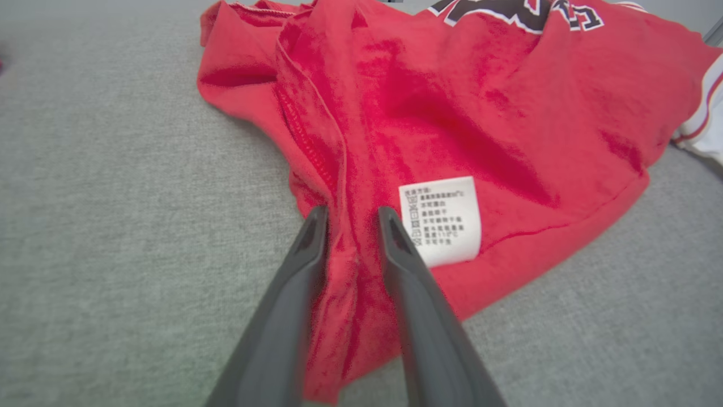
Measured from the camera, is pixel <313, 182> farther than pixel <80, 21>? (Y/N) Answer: N
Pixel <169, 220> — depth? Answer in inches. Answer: 4.2 inches
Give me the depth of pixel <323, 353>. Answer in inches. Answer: 3.2 inches
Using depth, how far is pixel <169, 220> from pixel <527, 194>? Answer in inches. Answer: 5.9 inches
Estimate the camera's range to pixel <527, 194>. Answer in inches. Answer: 4.8 inches
